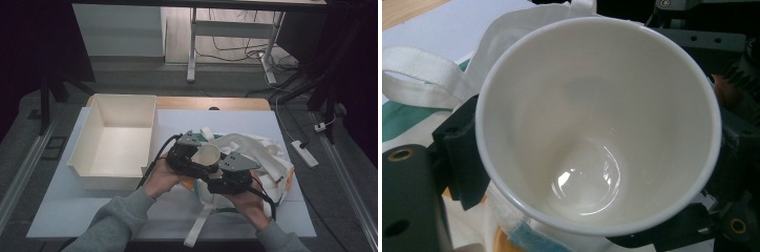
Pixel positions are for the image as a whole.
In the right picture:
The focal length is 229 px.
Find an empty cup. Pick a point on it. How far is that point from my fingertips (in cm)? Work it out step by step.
Where the fingertips would meet: at (582, 116), depth ≈ 10.8 cm
Empty cup: at (597, 131), depth ≈ 13.2 cm
Ahead = object depth - fingertip depth = 13.2 - 10.8 = 2.4 cm
Right of the fingertips ≈ 0.9 cm
Down from the fingertips ≈ 0.7 cm
Distance = √(ahead² + right² + down²) = √(2.4² + 0.9² + 0.7²) = 2.7 cm
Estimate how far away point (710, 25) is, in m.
0.112
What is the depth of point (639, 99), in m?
0.104
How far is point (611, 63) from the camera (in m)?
0.099
